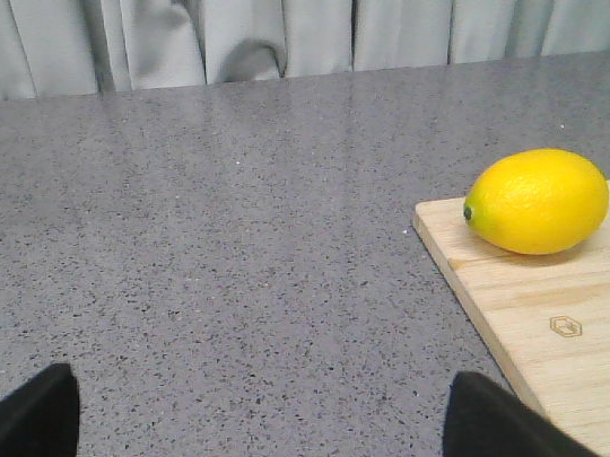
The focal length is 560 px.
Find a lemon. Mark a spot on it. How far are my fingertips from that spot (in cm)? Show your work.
Where the fingertips would meet: pixel (265, 406), depth ≈ 11.6 cm
Lemon: pixel (538, 200), depth ≈ 32.3 cm
Forward = object depth − fingertip depth = 32.3 − 11.6 = 20.7 cm
Right of the fingertips ≈ 15.6 cm
Down from the fingertips ≈ -6.1 cm
Distance = √(forward² + right² + down²) = √(20.7² + 15.6² + (-6.1)²) = 26.6 cm
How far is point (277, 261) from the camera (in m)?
0.40
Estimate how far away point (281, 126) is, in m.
0.58
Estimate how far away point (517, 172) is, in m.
0.33
